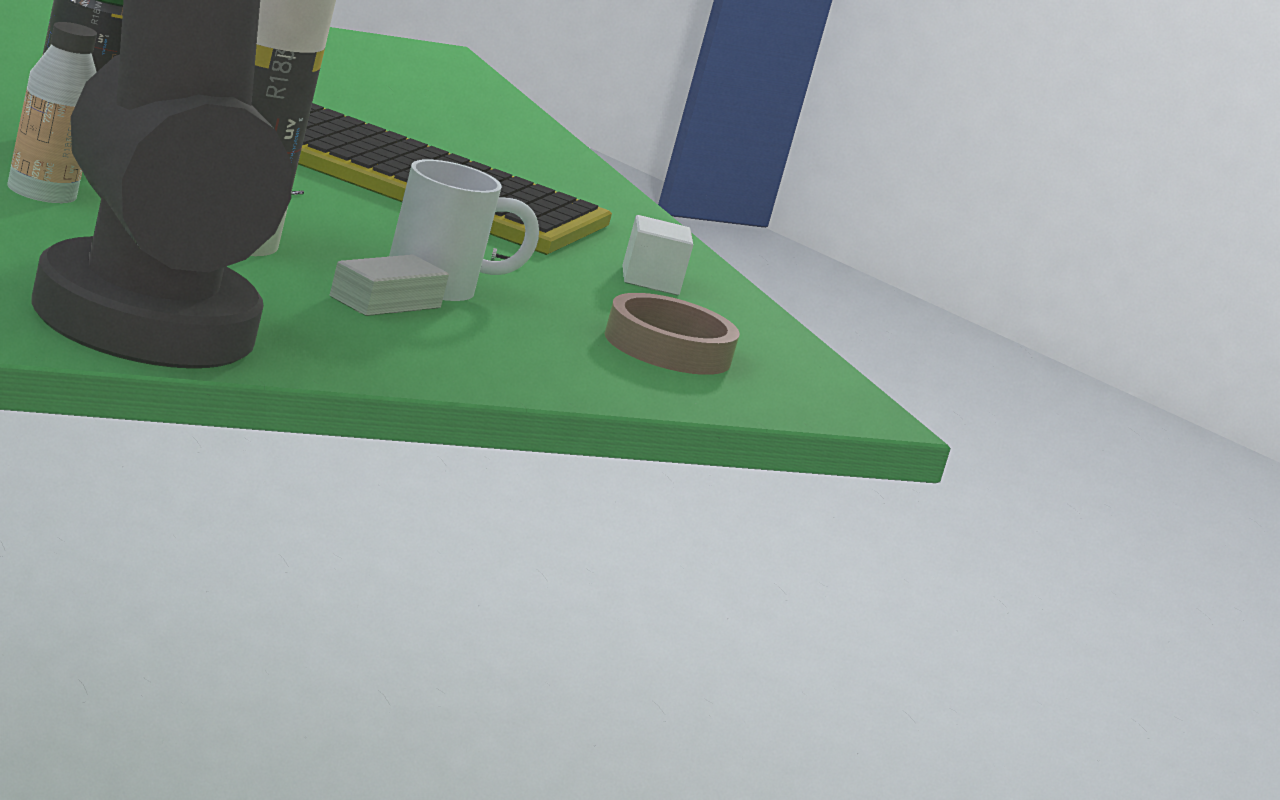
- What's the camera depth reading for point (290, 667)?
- approx. 3.44 metres
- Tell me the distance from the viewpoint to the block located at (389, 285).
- approx. 2.17 metres
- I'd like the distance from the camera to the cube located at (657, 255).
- approx. 2.39 metres
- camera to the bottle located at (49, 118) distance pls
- approx. 2.20 metres
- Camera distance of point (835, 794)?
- approx. 3.49 metres
